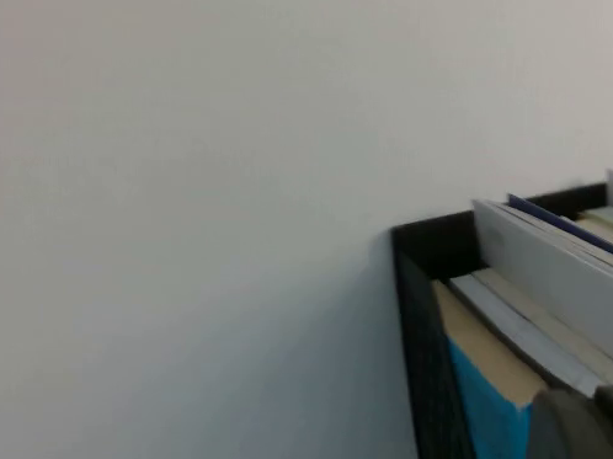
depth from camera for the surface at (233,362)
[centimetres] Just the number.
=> 46.8
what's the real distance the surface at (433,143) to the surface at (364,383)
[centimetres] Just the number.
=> 16.7
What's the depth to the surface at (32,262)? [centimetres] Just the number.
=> 43.1
